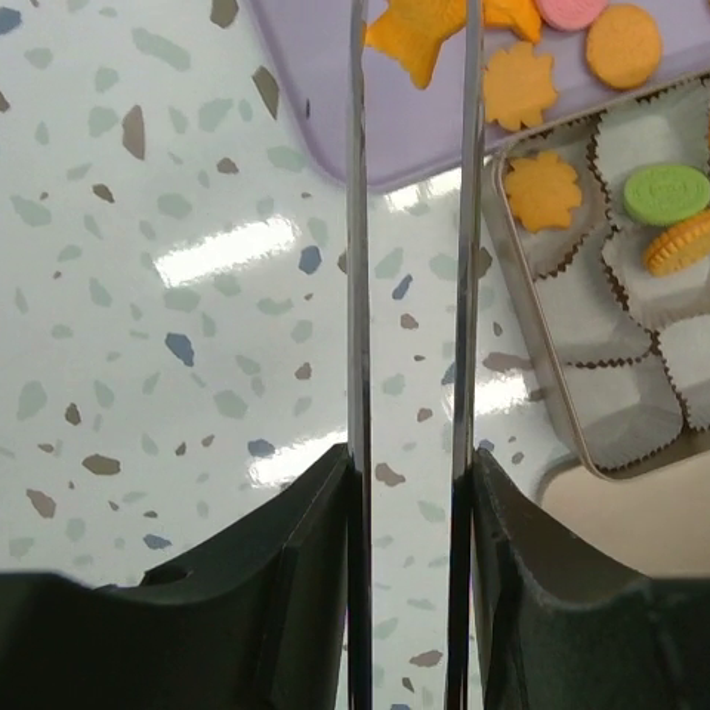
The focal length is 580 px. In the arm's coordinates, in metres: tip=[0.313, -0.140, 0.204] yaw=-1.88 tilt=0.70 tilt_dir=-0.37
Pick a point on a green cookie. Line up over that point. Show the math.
Green cookie: pixel (664, 195)
Spot straight below the gripper: (408, 355)
Error right in the picture ≈ 0.135 m
Error up in the picture ≈ 0.088 m
Picture right, in the arm's axes = (cos(yaw), sin(yaw)) = (cos(-1.88), sin(-1.88)) = (-0.304, -0.953)
Picture up, in the arm's axes = (-sin(yaw), cos(yaw)) = (0.953, -0.304)
Move = error right * picture right + error up * picture up = 0.135 * (-0.304, -0.953) + 0.088 * (0.953, -0.304) = (0.043, -0.155) m
Goal = tip + move = (0.313, -0.140) + (0.043, -0.155) = (0.356, -0.295) m
Distance to move = sqrt(0.043^2 + (-0.155)^2) = 0.161 m
Lined up before the move (within 0.02 m)? 0.161 >= 0.02, so no
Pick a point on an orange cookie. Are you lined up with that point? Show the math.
Orange cookie: pixel (626, 45)
Spot straight below the gripper: (408, 355)
Error right in the picture ≈ 0.115 m
Error up in the picture ≈ 0.168 m
Picture right, in the arm's axes = (cos(yaw), sin(yaw)) = (cos(-1.88), sin(-1.88)) = (-0.304, -0.953)
Picture up, in the arm's axes = (-sin(yaw), cos(yaw)) = (0.953, -0.304)
Move = error right * picture right + error up * picture up = 0.115 * (-0.304, -0.953) + 0.168 * (0.953, -0.304) = (0.125, -0.161) m
Goal = tip + move = (0.313, -0.140) + (0.125, -0.161) = (0.438, -0.301) m
Distance to move = sqrt(0.125^2 + (-0.161)^2) = 0.204 m
Lined up (within 0.02 m)? 0.204 >= 0.02, so no
